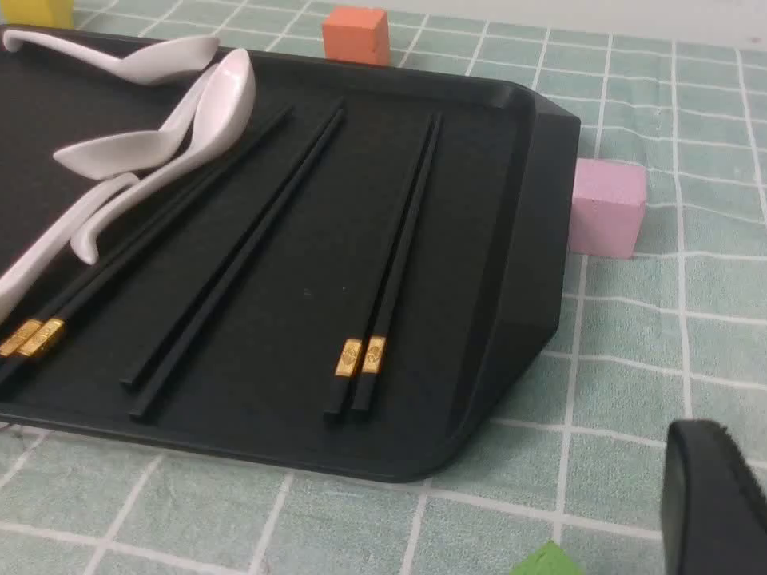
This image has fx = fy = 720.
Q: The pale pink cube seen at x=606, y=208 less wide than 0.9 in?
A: No
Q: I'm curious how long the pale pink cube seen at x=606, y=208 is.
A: About 1.9 in
